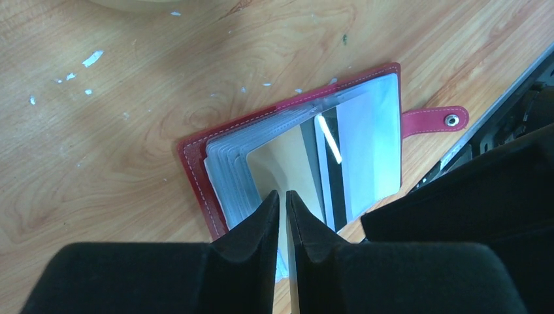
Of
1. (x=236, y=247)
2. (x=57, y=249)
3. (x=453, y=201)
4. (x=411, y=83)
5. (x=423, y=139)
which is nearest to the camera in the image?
(x=236, y=247)

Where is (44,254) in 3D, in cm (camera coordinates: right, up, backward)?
(-10.3, -4.1, -12.1)

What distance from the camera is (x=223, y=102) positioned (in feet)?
0.47

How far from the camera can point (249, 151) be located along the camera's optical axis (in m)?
0.14

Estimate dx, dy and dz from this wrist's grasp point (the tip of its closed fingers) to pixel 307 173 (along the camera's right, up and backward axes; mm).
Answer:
(15, 11, -15)

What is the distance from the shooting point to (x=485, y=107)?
0.29m

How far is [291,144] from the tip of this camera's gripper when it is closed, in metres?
0.03

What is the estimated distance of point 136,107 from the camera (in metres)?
0.12

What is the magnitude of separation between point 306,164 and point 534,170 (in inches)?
3.96

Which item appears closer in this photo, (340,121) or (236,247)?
(236,247)

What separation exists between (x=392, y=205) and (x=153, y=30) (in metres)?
0.13

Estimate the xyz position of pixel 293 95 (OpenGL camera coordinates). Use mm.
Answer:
(7, 37, -164)

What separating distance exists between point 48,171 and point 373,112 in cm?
17.6

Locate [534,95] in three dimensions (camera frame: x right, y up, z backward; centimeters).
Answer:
(27.5, 7.0, -30.4)

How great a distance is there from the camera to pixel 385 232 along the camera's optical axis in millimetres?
124

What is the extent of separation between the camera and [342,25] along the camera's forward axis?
16.8 centimetres

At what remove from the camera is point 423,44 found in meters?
0.21

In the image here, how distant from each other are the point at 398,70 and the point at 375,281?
196 millimetres

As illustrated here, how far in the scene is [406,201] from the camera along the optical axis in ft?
0.38

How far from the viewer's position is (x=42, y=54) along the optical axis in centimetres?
10.3

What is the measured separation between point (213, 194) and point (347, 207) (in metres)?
0.10

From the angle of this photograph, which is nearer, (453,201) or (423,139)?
(453,201)

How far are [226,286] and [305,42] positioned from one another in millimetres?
144

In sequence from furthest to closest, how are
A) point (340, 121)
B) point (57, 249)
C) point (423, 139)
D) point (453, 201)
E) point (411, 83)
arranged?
1. point (423, 139)
2. point (411, 83)
3. point (340, 121)
4. point (57, 249)
5. point (453, 201)

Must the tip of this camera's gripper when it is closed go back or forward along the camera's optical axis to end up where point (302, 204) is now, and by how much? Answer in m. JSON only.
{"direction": "back", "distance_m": 0.028}

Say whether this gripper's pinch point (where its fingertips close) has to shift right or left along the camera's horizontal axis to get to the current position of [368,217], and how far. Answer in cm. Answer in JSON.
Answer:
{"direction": "right", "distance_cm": 4.1}

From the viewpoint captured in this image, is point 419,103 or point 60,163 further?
point 419,103
